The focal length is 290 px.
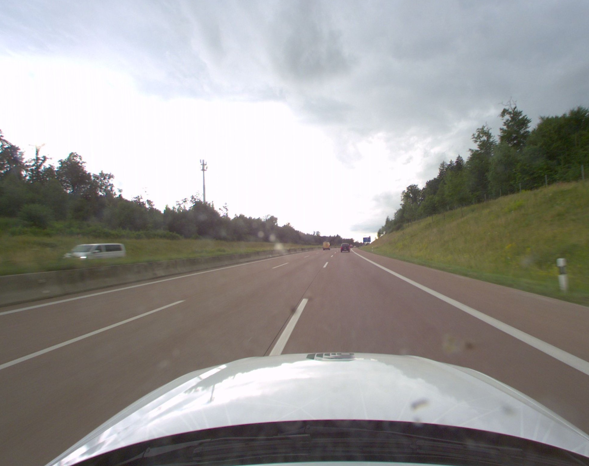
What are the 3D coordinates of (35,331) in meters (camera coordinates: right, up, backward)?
(-4.79, -1.83, -6.01)

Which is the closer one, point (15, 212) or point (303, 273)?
point (303, 273)

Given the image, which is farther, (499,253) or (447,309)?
(499,253)

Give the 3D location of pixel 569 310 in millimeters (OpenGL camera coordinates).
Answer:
(6050, -1674, -5734)

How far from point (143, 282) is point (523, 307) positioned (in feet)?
45.8

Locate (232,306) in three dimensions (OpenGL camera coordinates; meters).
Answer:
(-1.53, -1.86, -7.60)

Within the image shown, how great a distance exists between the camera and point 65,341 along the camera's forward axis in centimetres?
520

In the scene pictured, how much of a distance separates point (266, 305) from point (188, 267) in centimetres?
1255

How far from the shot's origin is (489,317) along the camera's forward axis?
548cm

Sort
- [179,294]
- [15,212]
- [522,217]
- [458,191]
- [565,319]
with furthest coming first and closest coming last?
[15,212] > [458,191] > [522,217] > [179,294] > [565,319]

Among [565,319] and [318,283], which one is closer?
[565,319]

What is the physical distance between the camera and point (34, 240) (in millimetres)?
39558

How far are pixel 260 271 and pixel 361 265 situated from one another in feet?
25.0

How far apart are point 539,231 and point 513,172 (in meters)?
32.9

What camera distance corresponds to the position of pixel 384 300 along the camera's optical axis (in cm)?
761

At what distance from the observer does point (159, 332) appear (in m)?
5.54

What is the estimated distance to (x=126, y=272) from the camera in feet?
44.8

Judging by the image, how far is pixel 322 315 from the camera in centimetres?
618

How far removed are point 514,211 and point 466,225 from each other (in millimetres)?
5295

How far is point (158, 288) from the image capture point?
11500 millimetres

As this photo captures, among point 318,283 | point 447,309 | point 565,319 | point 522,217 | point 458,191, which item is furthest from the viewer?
point 458,191

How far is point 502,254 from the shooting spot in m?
16.3

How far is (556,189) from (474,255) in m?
12.1
